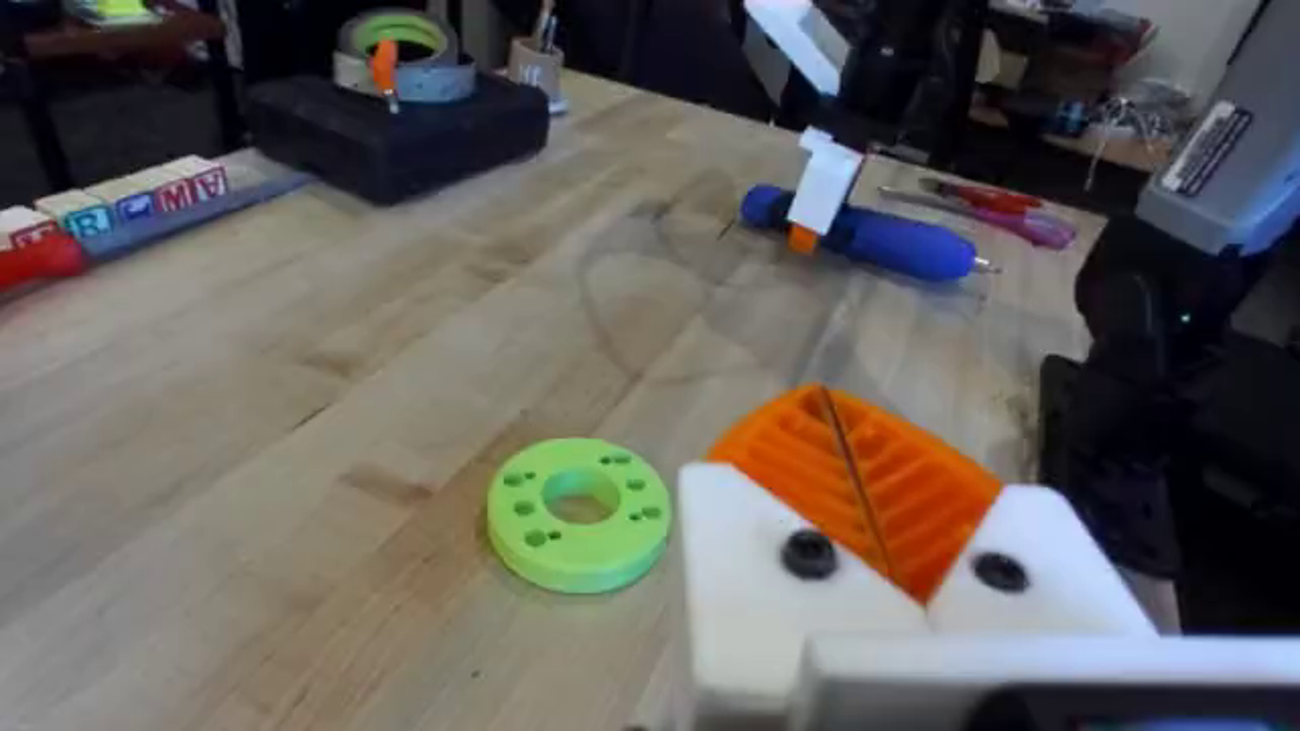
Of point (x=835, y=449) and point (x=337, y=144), point (x=337, y=144) is lower.
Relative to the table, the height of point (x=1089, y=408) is 4.2 cm.
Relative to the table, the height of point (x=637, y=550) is 1.8 cm.
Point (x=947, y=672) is 22.3 cm above the table.
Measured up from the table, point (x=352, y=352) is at 0.0 cm.
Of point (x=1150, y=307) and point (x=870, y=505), point (x=870, y=505) is higher.
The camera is 28.1 cm above the table.
